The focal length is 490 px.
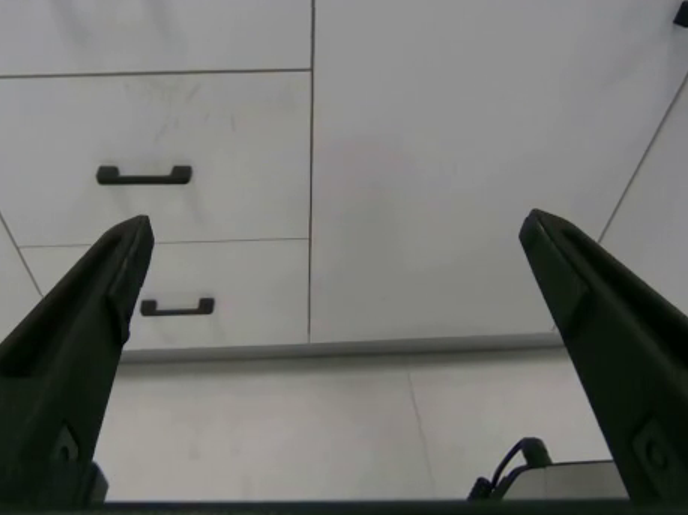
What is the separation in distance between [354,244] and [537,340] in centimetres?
44.3

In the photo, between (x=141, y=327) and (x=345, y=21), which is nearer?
(x=345, y=21)

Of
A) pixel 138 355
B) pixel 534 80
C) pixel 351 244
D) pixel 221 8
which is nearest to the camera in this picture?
pixel 221 8

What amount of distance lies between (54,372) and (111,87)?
0.471 meters

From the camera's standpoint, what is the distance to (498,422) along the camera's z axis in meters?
0.801

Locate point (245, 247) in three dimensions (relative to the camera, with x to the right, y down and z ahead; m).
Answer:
(-0.127, -0.012, 0.615)

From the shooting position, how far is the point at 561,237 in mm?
116

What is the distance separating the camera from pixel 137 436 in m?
0.722

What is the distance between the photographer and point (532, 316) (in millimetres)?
775

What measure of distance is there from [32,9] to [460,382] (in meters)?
0.774

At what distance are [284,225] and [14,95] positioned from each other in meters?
0.314

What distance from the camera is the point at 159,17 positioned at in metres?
0.431

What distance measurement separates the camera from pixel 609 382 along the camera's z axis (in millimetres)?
97

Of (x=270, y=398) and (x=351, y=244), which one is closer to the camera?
(x=351, y=244)

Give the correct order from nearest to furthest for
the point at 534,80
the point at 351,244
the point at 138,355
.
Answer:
the point at 534,80 → the point at 351,244 → the point at 138,355

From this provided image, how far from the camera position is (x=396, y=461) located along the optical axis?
2.426ft

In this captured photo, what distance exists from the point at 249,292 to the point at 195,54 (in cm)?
32.2

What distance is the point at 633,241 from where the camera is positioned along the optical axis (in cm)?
69.3

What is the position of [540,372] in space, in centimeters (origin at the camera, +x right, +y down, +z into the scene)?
(33.7, 19.9, 87.7)

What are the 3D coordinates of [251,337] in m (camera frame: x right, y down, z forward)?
(-0.141, 0.120, 0.728)

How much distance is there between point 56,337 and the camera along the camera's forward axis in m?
0.084

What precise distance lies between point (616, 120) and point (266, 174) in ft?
1.290

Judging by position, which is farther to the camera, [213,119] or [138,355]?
[138,355]
